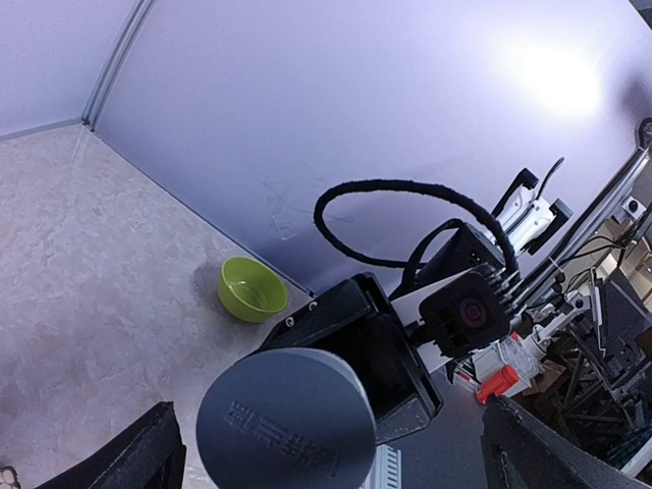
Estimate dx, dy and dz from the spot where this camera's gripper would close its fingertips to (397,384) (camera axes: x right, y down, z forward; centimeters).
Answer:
(3.8, 2.7, 9.5)

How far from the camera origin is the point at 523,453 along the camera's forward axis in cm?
6.9

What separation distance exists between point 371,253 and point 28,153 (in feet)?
2.244

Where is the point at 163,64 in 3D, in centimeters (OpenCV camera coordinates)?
(-34.0, -37.4, 63.0)

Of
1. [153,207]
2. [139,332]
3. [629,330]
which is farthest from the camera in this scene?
[629,330]

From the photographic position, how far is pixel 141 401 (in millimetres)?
320

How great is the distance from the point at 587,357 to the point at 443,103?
12.131 ft

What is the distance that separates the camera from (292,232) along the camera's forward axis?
0.742m

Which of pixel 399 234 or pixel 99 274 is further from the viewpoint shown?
pixel 399 234

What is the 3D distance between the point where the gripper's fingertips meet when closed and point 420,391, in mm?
106

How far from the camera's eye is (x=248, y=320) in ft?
1.677

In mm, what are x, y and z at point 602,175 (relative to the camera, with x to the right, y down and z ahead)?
(584, -147, 599)

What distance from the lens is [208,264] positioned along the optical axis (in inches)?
22.45

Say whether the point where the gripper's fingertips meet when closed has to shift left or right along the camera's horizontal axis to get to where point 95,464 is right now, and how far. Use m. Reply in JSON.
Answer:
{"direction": "left", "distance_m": 0.052}

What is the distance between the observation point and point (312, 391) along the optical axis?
0.089 m

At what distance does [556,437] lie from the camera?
6.4 centimetres

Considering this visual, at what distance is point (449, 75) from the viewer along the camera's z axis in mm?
579

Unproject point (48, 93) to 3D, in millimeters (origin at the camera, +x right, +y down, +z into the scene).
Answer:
(-532, -290, 499)

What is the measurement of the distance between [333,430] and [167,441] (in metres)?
0.048

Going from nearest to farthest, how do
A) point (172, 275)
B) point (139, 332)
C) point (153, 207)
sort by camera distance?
point (139, 332) < point (172, 275) < point (153, 207)

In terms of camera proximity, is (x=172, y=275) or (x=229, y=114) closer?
(x=172, y=275)

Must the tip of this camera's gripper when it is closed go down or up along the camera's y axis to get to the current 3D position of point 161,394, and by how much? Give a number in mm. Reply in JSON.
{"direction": "down", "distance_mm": 114}

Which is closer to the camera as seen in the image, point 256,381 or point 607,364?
point 256,381

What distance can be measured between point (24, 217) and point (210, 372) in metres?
0.335

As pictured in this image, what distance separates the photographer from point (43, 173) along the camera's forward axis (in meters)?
0.447

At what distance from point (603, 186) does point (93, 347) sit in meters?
0.926

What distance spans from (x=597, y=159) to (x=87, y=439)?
92.8 cm
